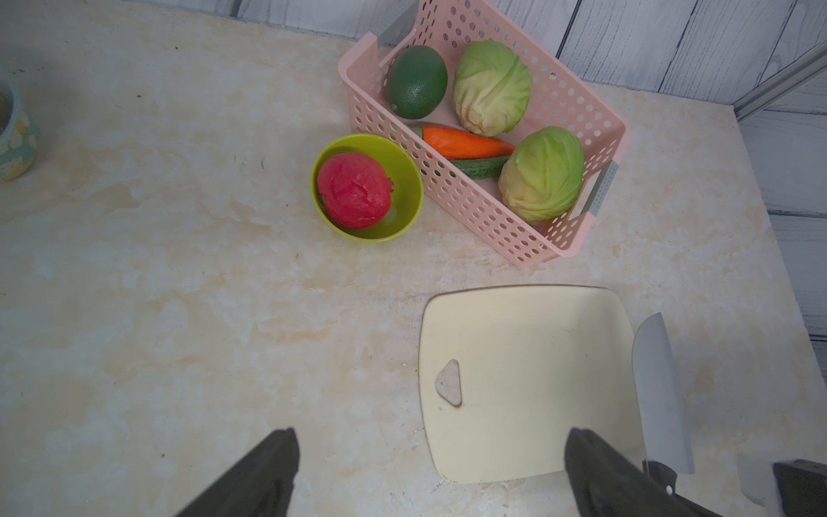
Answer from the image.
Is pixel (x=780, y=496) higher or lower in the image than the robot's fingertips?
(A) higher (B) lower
B
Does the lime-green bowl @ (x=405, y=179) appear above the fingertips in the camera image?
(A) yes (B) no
A
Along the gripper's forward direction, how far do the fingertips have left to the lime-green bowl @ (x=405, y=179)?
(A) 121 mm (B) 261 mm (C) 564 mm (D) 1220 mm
B
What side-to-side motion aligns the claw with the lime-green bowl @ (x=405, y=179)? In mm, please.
Left: 18 mm.
